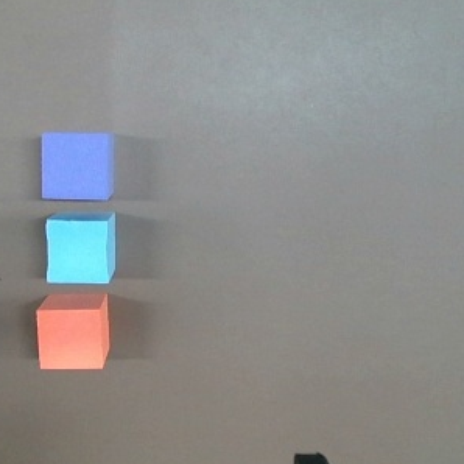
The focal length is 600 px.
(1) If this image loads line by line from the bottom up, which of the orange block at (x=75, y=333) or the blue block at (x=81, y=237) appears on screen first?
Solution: the orange block
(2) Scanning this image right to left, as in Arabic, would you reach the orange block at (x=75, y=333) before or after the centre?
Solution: after
